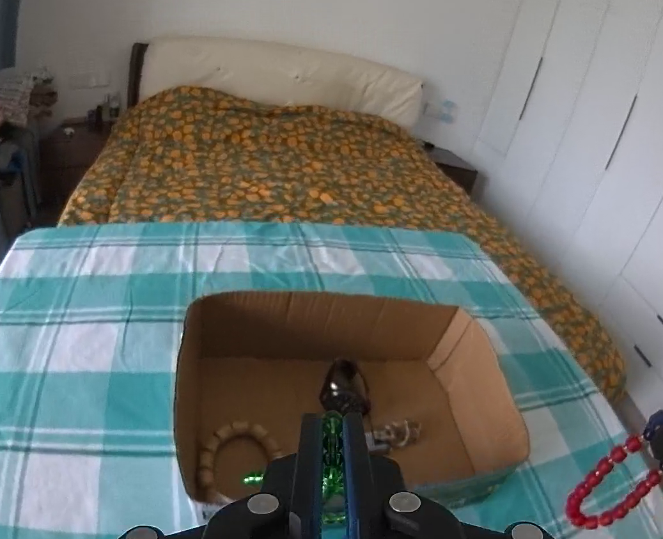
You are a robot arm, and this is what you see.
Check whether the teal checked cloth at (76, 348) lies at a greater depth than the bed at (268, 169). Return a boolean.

false

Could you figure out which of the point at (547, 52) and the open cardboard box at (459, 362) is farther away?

point at (547, 52)

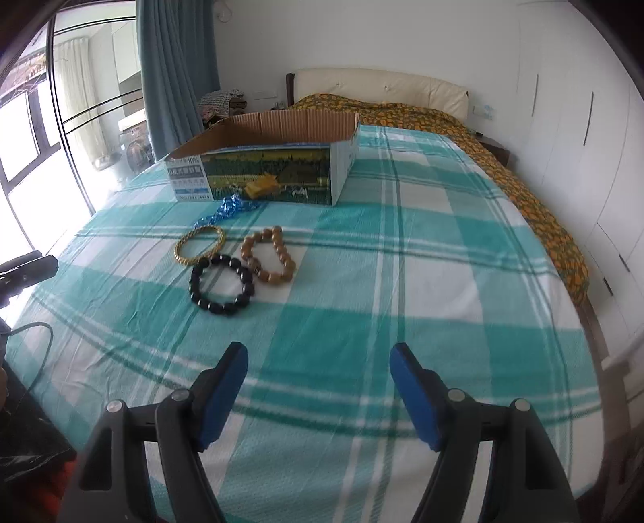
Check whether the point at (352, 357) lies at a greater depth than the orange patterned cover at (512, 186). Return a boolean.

false

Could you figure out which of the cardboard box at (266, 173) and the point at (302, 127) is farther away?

point at (302, 127)

